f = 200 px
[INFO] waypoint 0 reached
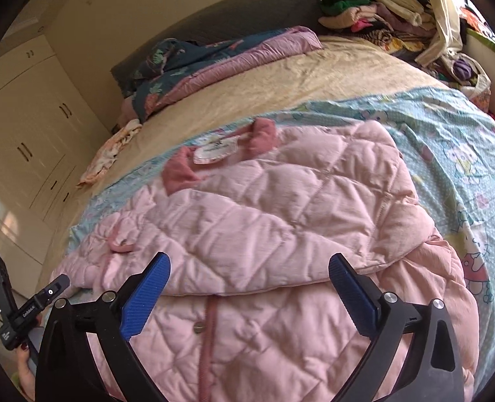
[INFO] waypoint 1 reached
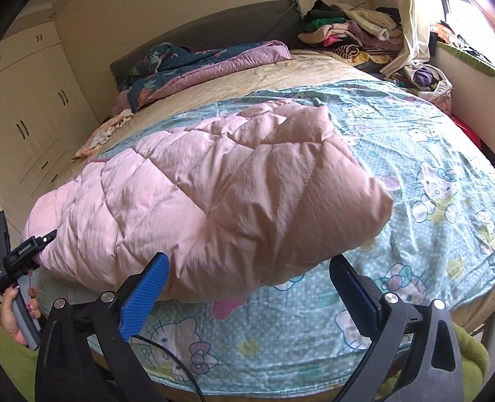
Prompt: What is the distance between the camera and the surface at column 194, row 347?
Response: ~16.0 centimetres

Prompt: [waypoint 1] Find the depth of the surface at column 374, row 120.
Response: ~32.7 centimetres

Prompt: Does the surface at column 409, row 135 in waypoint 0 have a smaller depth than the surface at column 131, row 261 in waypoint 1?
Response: No

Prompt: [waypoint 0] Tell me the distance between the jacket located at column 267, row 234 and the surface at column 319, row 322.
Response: ~9.3 centimetres

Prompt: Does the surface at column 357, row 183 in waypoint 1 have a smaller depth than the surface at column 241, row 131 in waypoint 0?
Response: Yes

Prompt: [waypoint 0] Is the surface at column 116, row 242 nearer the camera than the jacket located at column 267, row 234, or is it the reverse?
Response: The jacket located at column 267, row 234

